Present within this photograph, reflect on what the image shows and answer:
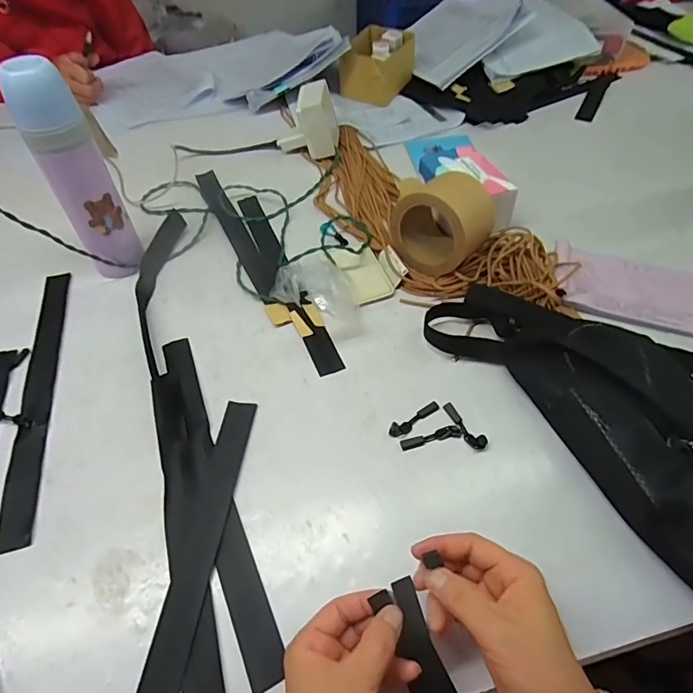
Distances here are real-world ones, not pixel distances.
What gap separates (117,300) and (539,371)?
0.496 m

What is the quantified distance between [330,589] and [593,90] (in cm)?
97.5

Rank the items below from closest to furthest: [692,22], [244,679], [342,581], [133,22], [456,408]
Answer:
[244,679] < [342,581] < [456,408] < [692,22] < [133,22]

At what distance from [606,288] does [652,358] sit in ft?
0.423

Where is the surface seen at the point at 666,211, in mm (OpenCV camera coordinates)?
(464, -196, 685)

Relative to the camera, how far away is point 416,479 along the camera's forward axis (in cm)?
44.8

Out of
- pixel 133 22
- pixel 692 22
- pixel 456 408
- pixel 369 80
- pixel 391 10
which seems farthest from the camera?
pixel 391 10

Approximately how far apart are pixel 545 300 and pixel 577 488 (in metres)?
0.217

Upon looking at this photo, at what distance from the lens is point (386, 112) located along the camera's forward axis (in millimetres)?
881

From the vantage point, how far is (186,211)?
2.229ft

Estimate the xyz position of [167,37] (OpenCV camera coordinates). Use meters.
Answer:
(-0.674, -1.164, 1.779)

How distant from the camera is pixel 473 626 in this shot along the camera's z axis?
0.301 m

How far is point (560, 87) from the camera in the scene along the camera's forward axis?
2.903 feet

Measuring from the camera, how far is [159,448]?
0.467 m

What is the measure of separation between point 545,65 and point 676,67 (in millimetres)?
341

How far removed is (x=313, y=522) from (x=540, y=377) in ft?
0.857

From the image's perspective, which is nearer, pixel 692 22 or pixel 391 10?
pixel 692 22

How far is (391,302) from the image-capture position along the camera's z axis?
587 mm

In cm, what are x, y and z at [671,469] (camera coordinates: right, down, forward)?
(25.9, 9.8, 37.7)

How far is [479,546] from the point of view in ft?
1.123

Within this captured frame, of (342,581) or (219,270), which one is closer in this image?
(342,581)

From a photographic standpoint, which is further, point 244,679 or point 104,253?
point 104,253

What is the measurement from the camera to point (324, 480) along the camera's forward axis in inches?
17.67
